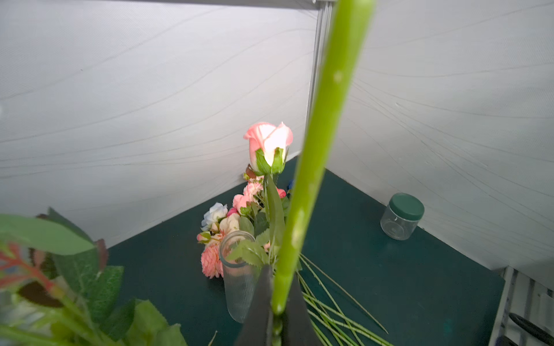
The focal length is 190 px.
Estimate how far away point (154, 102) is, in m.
0.462
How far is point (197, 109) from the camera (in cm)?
54.2
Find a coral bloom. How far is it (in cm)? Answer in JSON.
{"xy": [212, 265], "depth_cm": 45.7}
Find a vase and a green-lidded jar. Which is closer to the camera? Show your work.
Vase: pixel (241, 274), depth: about 33.2 cm
Green-lidded jar: pixel (404, 210), depth: about 52.5 cm
Compare the depths: 33.2 < 52.5
Answer: vase
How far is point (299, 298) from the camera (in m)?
0.072
